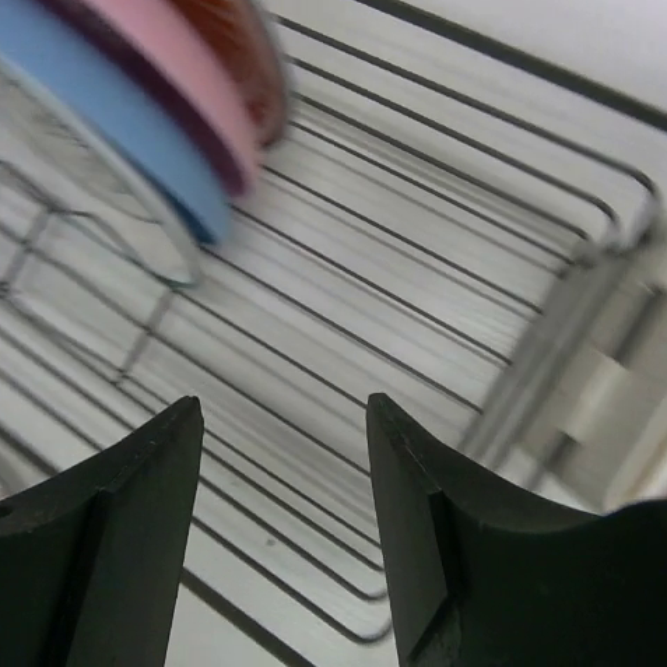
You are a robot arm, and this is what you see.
Prompt: Laying a cloth over one half of the frame, right or left, which half leaves the blue plate at column 13, row 27 covered?
Response: left

Prompt: If the wrist turned the camera away from the blue plate at column 13, row 27, would it be turning left or right?
Response: right

Prompt: After spinning the image half a turn, is the dish rack at column 448, row 246 on the left-hand side?
Response: yes

